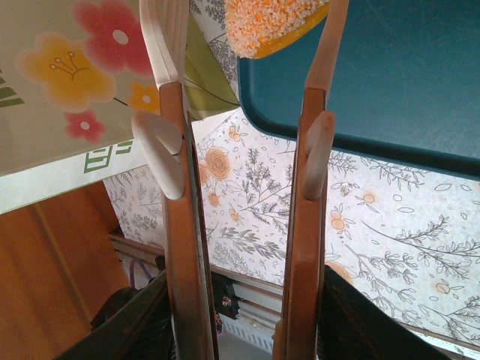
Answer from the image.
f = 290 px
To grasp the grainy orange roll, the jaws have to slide right.
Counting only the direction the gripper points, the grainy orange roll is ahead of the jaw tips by 136 millimeters.
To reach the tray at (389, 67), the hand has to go right.
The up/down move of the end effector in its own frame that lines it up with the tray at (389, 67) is 53 millimeters up.
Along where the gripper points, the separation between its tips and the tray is 134 millimeters.
